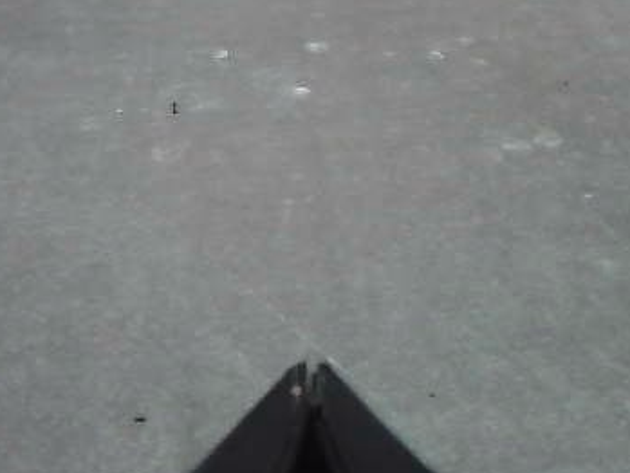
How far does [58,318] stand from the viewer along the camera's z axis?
33.0 cm

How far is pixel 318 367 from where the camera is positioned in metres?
0.295

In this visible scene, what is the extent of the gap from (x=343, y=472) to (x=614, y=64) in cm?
48.5

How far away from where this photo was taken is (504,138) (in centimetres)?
44.5

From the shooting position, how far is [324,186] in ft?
1.345

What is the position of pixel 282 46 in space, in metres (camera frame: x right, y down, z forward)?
(-0.023, -0.133, 0.568)

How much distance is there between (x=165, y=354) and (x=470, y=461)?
0.391 ft

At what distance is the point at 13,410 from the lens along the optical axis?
11.41 inches

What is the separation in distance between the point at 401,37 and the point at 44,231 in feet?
0.983

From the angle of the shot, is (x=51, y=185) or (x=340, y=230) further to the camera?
(x=51, y=185)

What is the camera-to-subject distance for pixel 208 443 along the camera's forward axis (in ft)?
0.900

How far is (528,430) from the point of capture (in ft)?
0.903

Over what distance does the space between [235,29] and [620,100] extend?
27.4 centimetres

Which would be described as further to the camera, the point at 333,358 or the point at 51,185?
the point at 51,185

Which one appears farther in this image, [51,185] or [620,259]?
[51,185]

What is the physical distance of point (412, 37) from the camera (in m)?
0.572

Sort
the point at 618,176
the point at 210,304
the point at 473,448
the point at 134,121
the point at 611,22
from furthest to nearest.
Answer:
the point at 611,22 > the point at 134,121 > the point at 618,176 > the point at 210,304 > the point at 473,448

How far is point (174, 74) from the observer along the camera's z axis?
0.531m

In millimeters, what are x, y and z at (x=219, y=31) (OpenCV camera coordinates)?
(-70, -150, 595)

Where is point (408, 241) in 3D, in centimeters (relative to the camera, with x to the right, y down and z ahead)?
(4.2, 0.2, 36.8)

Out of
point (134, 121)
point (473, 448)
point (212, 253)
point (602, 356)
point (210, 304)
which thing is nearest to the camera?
point (473, 448)

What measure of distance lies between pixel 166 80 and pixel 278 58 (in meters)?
0.077

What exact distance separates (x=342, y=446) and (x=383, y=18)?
54.0 centimetres
